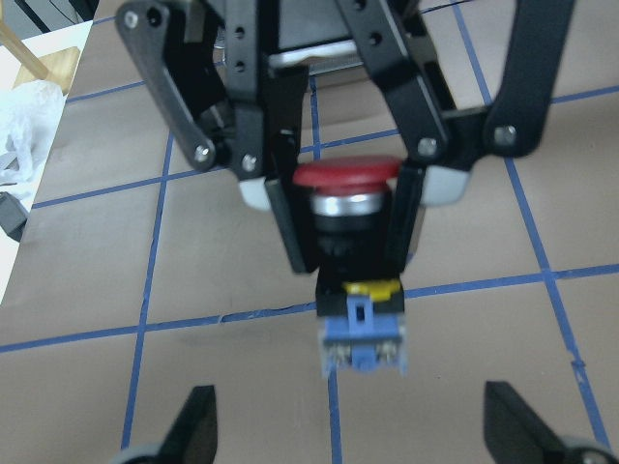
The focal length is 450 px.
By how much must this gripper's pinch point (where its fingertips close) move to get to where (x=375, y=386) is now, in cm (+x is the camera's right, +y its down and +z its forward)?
(5.3, 9.9, 30.0)

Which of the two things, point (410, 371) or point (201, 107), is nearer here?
point (201, 107)

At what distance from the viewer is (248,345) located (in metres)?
0.515

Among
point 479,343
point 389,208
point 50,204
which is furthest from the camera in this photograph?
point 50,204

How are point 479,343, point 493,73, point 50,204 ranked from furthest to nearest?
point 50,204
point 493,73
point 479,343

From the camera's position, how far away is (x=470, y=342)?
0.458m

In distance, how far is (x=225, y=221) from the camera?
0.610 metres

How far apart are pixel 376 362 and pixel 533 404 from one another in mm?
304

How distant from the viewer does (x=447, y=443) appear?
1.376 ft

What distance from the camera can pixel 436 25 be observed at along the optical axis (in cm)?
69.4

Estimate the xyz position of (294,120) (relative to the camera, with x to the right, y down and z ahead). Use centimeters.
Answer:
(-0.7, -4.5, 17.8)

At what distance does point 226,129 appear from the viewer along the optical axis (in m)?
0.172

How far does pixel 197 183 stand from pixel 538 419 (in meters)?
0.596

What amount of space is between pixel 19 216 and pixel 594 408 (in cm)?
80.7

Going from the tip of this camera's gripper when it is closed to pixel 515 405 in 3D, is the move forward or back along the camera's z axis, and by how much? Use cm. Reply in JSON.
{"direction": "back", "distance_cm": 3.3}

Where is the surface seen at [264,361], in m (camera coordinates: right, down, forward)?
(-0.053, 0.142, 0.501)

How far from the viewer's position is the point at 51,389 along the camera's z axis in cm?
55.1

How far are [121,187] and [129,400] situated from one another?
328 mm

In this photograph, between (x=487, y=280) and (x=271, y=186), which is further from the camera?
(x=487, y=280)

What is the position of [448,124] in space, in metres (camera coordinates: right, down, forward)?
(0.043, -0.035, 0.142)

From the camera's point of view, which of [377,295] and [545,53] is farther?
[377,295]

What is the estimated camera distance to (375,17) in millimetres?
129

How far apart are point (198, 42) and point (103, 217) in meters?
0.572

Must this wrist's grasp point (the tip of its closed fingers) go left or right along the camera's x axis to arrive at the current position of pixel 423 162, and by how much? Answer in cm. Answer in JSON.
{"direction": "right", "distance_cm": 2.4}

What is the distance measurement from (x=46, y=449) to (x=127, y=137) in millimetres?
469

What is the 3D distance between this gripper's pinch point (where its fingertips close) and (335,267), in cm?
4.8

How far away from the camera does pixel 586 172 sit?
51.8 cm
